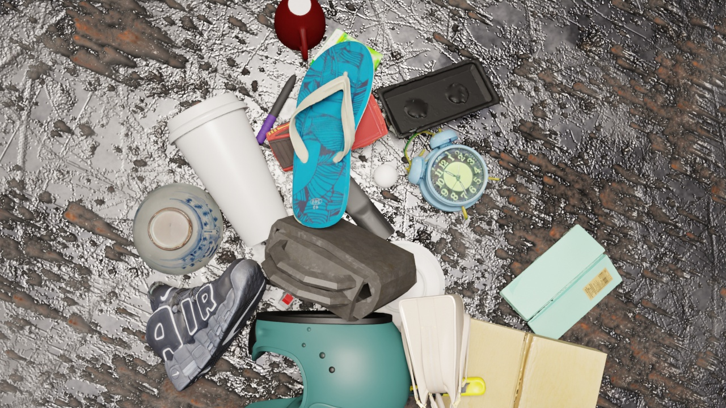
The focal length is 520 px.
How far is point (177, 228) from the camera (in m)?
0.80
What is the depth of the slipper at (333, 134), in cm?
75.8
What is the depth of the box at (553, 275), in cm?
90.3
